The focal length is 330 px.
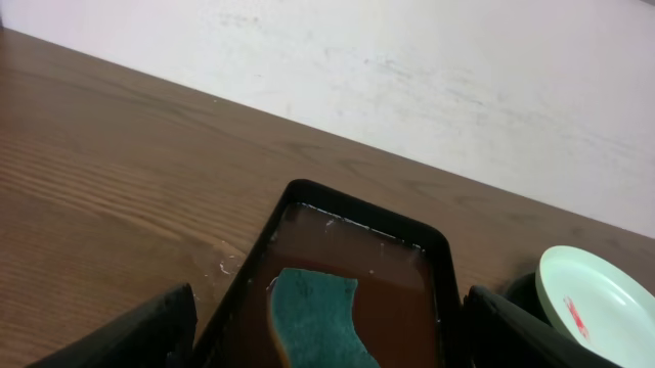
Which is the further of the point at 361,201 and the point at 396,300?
the point at 361,201

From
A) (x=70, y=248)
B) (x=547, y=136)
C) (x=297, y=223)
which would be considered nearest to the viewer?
(x=70, y=248)

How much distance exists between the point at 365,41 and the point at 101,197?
41.6cm

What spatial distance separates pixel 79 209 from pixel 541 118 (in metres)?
0.675

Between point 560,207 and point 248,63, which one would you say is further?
point 560,207

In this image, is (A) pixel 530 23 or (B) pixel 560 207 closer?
(A) pixel 530 23

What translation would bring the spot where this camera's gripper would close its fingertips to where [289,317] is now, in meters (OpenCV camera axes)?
(-0.031, 0.068, 0.158)

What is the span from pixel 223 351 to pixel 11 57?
21.15 inches

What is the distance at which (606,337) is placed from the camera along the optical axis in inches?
13.93

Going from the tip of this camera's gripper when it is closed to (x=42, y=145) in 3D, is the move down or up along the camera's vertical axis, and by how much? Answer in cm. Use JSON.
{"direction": "up", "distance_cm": 7.4}

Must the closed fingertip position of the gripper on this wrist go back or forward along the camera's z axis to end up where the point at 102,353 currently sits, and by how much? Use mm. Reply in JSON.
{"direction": "back", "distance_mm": 36}

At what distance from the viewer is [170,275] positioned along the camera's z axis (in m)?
0.269

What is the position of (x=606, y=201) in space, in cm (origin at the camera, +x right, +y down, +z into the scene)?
(55.7, 3.5, 66.4)

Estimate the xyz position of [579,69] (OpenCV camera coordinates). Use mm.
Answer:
(407, -189, 536)

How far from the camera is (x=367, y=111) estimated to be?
1.900ft

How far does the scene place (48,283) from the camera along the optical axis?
0.233 metres

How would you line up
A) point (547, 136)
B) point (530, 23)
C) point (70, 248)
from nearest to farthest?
point (70, 248) < point (530, 23) < point (547, 136)

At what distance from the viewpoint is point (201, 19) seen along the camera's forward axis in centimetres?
51.0

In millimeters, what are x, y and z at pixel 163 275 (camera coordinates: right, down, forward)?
(-135, 74, 267)

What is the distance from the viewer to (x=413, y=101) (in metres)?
0.568

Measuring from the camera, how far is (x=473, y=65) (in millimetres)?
535

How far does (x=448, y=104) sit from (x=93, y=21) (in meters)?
0.589

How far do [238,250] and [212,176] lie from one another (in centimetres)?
12.0

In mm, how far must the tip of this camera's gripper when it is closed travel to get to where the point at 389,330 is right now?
215

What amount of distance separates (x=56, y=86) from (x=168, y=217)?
0.972 feet

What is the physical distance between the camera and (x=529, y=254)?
18.83 inches

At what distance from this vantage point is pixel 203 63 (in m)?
0.544
